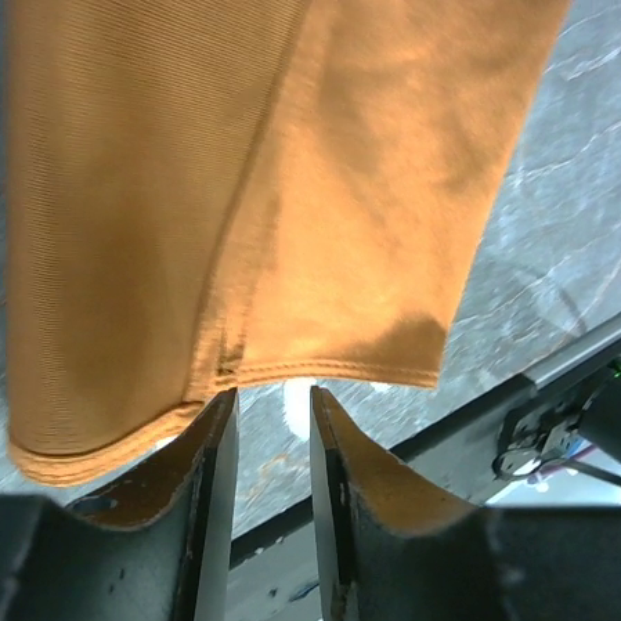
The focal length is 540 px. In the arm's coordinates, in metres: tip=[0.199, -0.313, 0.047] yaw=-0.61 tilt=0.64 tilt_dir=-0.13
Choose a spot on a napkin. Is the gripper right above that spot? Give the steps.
Napkin: pixel (245, 180)
Going straight down, the gripper lands at: (218, 345)
Error right in the picture ≈ 0.012 m
Error up in the picture ≈ 0.050 m
Picture right, in the arm's axes = (cos(yaw), sin(yaw)) = (cos(-0.61), sin(-0.61)) = (0.820, -0.573)
Picture up, in the arm's axes = (-sin(yaw), cos(yaw)) = (0.573, 0.820)
Move = error right · picture right + error up · picture up = 0.012 · (0.820, -0.573) + 0.050 · (0.573, 0.820) = (0.038, 0.034) m
Goal = tip + move = (0.199, -0.313) + (0.038, 0.034) = (0.237, -0.279) m
Distance to move = √(0.038² + 0.034²) = 0.051 m
Lined up (within 0.02 m)? 0.051 ≥ 0.02, so no
